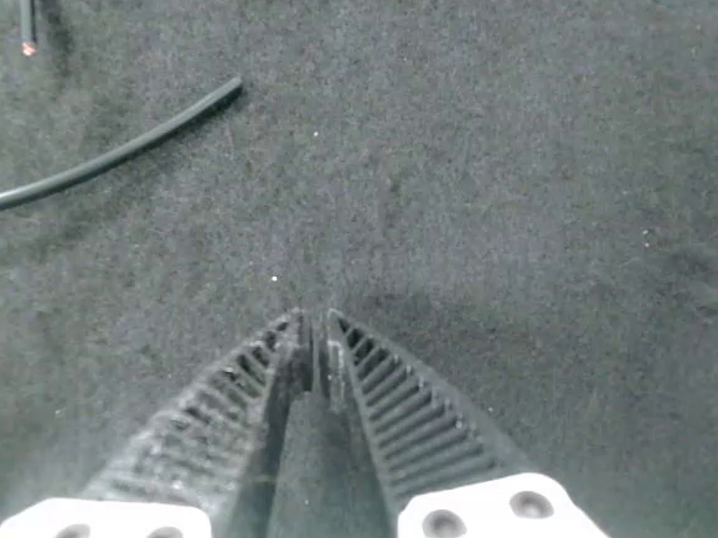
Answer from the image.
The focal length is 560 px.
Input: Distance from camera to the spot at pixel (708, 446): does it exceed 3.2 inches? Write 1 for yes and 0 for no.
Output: 1
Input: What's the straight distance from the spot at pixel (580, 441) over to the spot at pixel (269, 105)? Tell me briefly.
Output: approx 4 inches
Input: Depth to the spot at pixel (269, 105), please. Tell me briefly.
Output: 6 inches from the camera.
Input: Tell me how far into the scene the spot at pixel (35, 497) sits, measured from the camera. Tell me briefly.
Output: About 5 inches.
